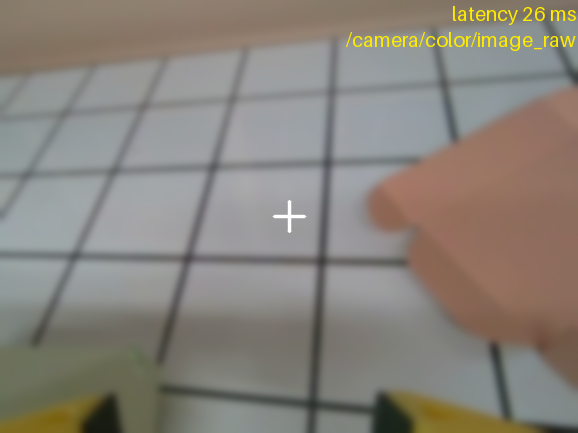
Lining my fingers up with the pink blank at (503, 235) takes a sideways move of one hundred seventy millimetres right.
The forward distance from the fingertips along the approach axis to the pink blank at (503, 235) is one hundred eighty-two millimetres.
